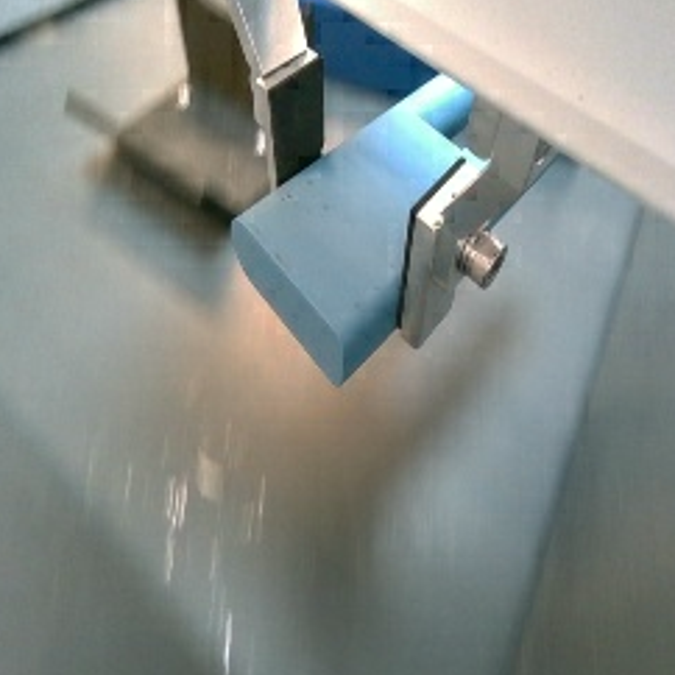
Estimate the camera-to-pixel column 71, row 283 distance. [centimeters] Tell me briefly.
I'd say 24.6 cm.
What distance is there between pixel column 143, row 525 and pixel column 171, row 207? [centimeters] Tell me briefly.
The distance is about 15.9 cm.
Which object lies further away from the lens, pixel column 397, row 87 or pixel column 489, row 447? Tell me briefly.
Pixel column 397, row 87 is deeper.
